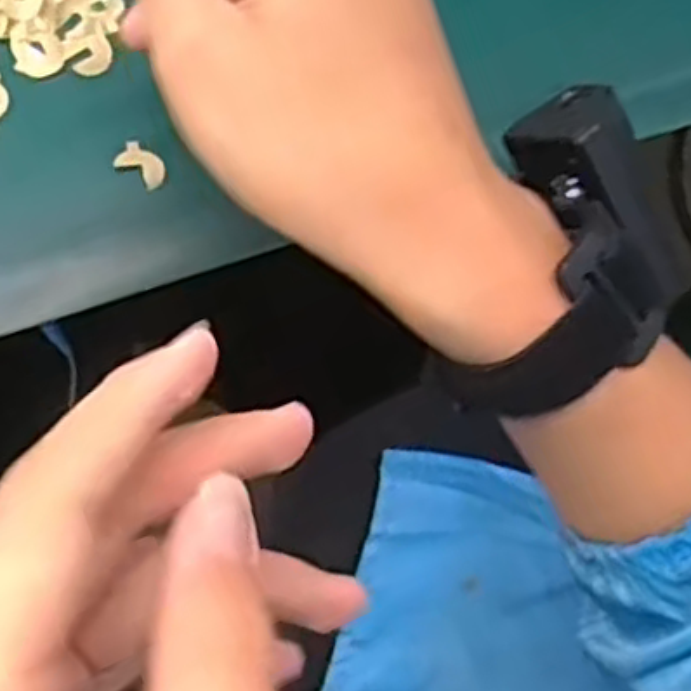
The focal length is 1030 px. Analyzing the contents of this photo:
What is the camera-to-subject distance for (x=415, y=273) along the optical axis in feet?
0.824

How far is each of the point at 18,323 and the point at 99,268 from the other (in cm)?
3.3

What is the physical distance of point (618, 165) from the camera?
305mm

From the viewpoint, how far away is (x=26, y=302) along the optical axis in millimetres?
352

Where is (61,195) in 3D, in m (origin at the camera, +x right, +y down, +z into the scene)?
(-0.101, -0.054, 0.360)

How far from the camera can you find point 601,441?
0.930 ft

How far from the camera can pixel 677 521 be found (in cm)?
28.8

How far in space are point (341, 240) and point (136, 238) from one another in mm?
132

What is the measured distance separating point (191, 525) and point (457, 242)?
3.71 inches

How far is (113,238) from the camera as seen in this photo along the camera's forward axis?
0.359m

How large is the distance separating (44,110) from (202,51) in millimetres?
150

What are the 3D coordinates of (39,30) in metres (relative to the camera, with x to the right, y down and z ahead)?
(-0.114, -0.117, 0.370)

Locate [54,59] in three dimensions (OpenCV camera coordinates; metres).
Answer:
(-0.108, -0.106, 0.370)

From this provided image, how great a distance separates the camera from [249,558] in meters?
0.207

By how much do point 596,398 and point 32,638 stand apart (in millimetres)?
160

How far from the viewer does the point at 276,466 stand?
0.230 metres

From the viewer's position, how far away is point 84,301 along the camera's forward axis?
356 mm
